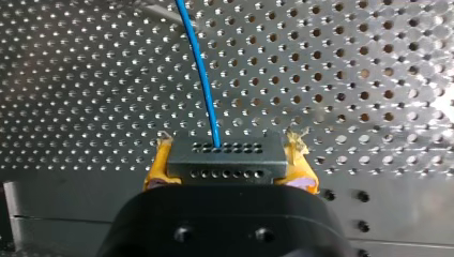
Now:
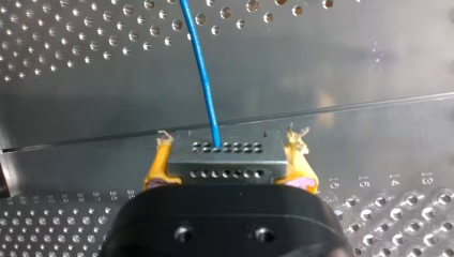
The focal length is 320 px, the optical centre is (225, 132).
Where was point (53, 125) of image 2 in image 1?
[56, 206]
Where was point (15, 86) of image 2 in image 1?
[31, 173]
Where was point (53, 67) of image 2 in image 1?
[62, 166]
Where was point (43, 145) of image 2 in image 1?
[46, 218]
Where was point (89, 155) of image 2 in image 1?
[81, 232]
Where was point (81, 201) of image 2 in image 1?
out of view
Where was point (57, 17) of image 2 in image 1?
[70, 135]
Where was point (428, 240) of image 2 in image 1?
out of view
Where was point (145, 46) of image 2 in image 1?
[131, 167]
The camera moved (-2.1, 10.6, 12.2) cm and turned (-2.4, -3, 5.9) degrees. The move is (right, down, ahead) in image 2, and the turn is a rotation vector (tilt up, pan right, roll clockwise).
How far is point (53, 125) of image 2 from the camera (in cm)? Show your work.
In image 1: (56, 206)
Lens distortion: small
With the camera's turn undone = (56, 206) rotated by (2.4, 3, -5.9) degrees = (86, 206)
Disparity in y = 206 - 125 = 81 px
Pixels from centre = 206 - 132 = 74 px
Depth = (focal length * move down - pixels from centre * move ahead) / disparity = (320 * 10.6 - 74 * 12.2) / 81 = (3392 - 902.8) / 81 = 2489.2 / 81 = 30.7 cm
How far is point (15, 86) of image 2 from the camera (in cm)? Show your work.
In image 1: (31, 173)
Lens distortion: small
With the camera's turn undone = (31, 173) rotated by (2.4, 3, -5.9) degrees = (59, 177)
Disparity in y = 177 - 86 = 91 px
Pixels from centre = 177 - 132 = 45 px
Depth = (focal length * move down - pixels from centre * move ahead) / disparity = (320 * 10.6 - 45 * 12.2) / 91 = (3392 - 549) / 91 = 2843 / 91 = 31.2 cm
